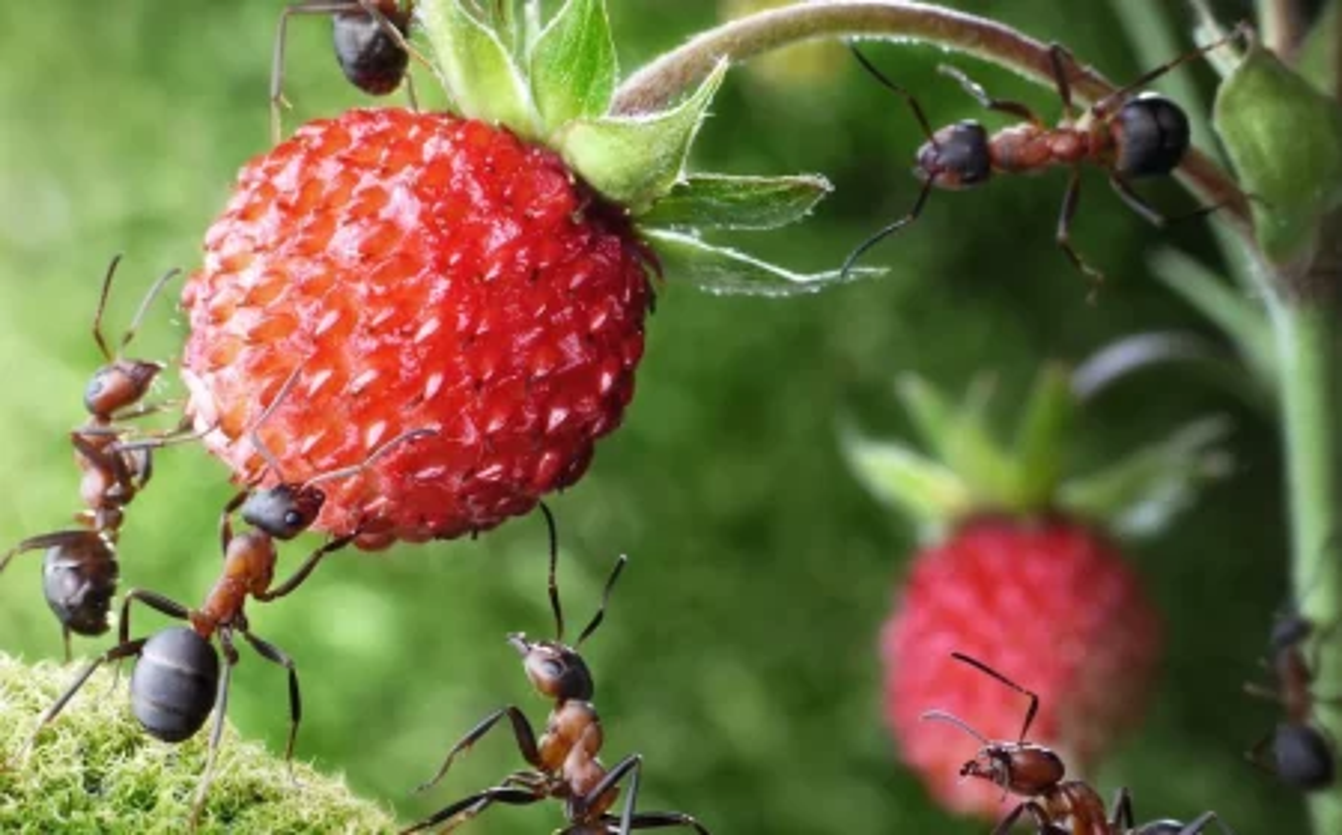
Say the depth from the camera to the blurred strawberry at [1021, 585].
0.113 metres
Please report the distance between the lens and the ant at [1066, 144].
0.092 metres
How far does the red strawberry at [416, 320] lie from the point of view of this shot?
0.079 metres
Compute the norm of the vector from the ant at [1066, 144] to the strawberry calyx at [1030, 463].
0.026 metres
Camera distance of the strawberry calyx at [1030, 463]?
0.116 metres
